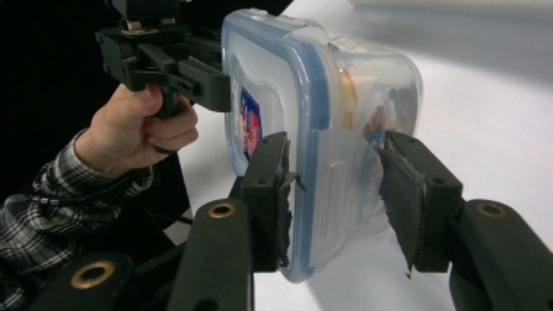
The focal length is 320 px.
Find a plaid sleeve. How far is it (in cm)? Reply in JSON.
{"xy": [69, 206], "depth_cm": 31.3}
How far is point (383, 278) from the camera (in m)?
0.175
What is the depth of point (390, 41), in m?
0.295
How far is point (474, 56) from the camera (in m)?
0.223
